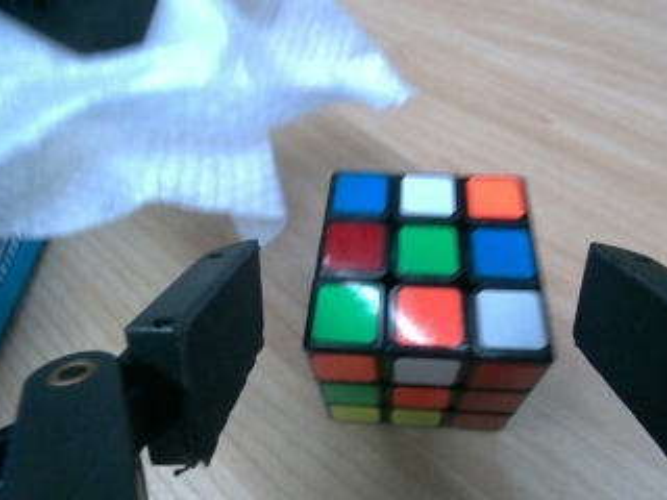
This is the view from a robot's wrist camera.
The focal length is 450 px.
Vertical direction of the wipe from the scrambled puzzle cube located at x=428, y=348 in the frame: up
direction to move the scrambled puzzle cube located at x=428, y=348 to reach the wipe, left or right: left
